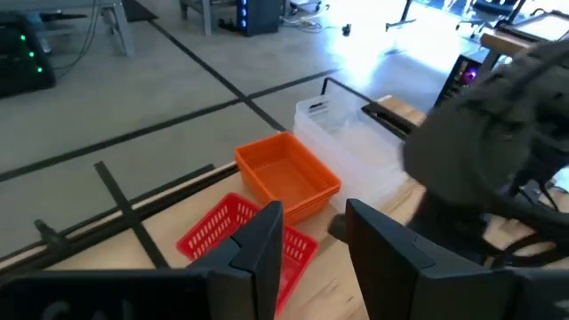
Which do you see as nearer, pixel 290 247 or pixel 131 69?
pixel 290 247

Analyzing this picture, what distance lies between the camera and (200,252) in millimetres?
415

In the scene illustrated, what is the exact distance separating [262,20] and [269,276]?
12.018ft

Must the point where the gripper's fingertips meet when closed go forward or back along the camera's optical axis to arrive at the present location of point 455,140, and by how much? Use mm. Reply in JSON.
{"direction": "forward", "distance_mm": 63}

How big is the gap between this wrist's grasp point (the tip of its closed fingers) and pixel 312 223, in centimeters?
38.3

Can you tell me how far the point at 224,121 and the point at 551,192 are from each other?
186.4 cm

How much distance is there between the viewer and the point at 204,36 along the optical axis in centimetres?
324.2

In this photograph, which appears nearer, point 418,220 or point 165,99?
point 418,220

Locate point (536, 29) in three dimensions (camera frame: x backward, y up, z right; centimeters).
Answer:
(-105.4, 49.2, 92.0)

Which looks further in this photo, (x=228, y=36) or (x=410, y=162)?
(x=228, y=36)

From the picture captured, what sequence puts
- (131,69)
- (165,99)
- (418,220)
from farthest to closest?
(131,69) → (165,99) → (418,220)

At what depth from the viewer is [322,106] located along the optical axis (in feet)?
1.794

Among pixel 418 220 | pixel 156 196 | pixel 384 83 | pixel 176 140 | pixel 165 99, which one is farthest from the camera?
pixel 384 83

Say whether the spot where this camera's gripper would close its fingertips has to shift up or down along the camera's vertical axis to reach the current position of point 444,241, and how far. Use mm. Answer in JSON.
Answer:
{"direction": "down", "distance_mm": 38}

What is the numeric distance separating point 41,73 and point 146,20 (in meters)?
1.617

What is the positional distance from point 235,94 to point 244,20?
1.318 meters

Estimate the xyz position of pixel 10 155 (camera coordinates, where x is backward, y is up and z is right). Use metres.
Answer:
(-1.690, 0.046, -1.644)

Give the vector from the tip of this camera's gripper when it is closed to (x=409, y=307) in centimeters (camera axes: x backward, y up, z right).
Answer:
(4.8, -1.2, 1.6)

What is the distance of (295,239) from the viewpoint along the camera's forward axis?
41.2 centimetres

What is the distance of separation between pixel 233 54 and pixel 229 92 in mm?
754

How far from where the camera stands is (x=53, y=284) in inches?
1.40

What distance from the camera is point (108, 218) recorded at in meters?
0.477

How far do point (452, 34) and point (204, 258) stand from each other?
15.652 feet

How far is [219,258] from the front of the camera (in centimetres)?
6.4

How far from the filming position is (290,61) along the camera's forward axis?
2968 mm

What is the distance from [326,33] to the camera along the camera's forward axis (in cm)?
369.0

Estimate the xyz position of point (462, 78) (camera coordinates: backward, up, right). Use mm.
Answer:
(-2399, 708, 1473)
